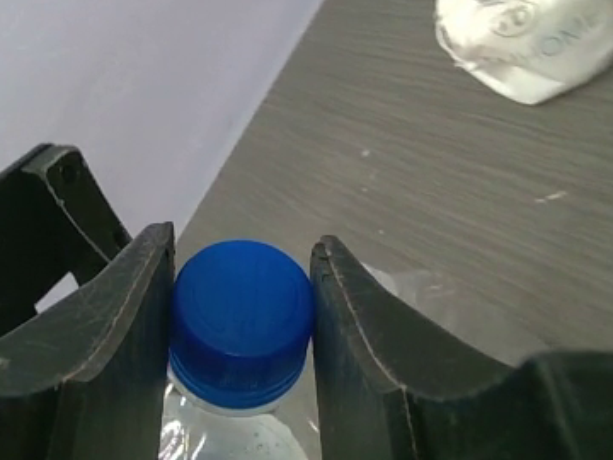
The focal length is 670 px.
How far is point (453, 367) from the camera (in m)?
0.075
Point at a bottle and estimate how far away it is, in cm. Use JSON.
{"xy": [257, 336], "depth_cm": 12.1}
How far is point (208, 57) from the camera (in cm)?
88.3
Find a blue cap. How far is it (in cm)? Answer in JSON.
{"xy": [242, 295], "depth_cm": 12.7}
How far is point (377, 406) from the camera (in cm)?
6.9
